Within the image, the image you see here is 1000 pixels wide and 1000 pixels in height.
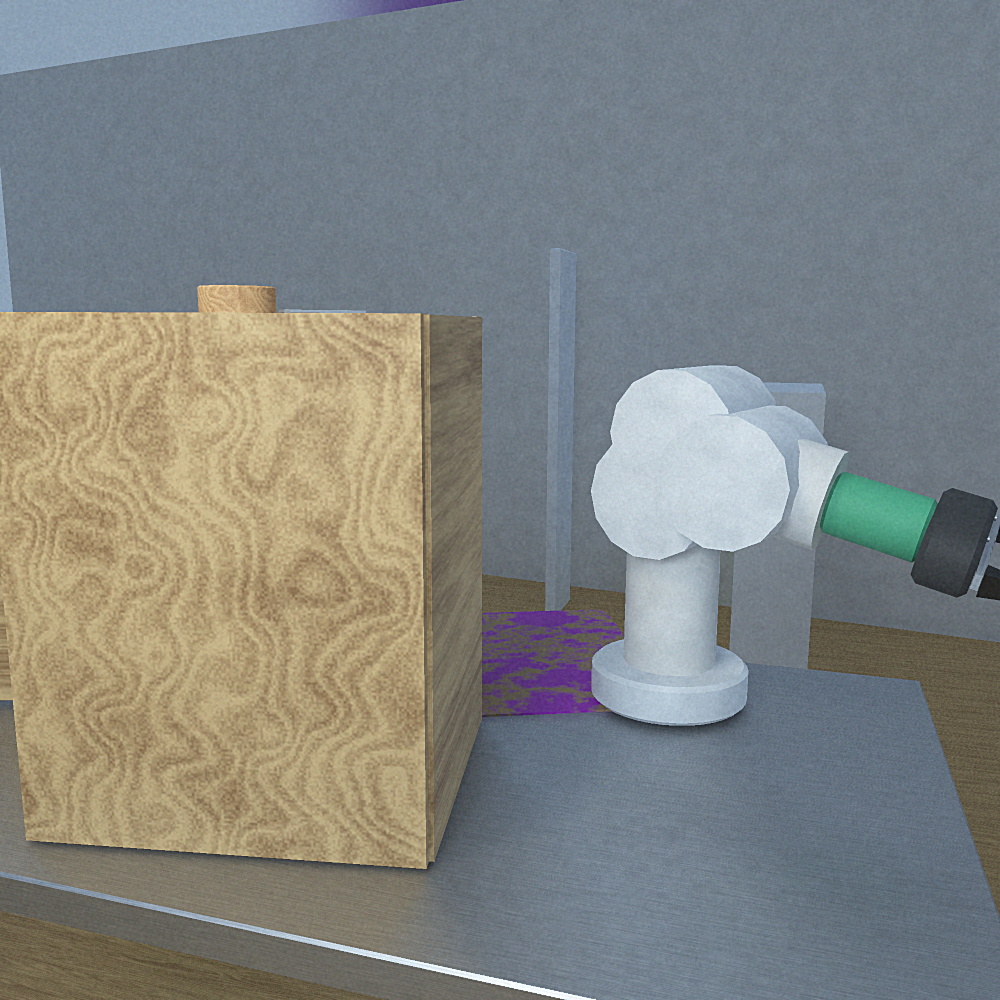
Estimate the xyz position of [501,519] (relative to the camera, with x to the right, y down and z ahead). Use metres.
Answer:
(0.007, 0.089, 4.339)

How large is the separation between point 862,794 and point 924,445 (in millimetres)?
3131

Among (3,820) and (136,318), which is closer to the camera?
(136,318)

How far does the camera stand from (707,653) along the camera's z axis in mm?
839

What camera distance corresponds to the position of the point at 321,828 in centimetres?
60.0

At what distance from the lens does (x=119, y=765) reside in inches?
23.99

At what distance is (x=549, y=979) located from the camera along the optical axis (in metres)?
0.50

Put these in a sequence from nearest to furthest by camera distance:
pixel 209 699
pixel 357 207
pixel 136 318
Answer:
pixel 136 318
pixel 209 699
pixel 357 207

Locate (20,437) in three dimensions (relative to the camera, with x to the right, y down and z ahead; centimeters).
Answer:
(-29.2, -3.8, 57.6)

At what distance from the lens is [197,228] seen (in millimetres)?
4833

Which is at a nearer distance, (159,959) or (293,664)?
(293,664)

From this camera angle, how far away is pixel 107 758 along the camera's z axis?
0.61m

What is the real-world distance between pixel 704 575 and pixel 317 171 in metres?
4.12

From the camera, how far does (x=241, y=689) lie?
58.9 cm

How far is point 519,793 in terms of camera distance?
27.47 inches

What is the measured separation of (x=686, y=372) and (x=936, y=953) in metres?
0.43

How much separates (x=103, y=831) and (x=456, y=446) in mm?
344

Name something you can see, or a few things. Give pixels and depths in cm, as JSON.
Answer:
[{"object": "cylinder", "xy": [236, 299], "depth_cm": 66.0}]
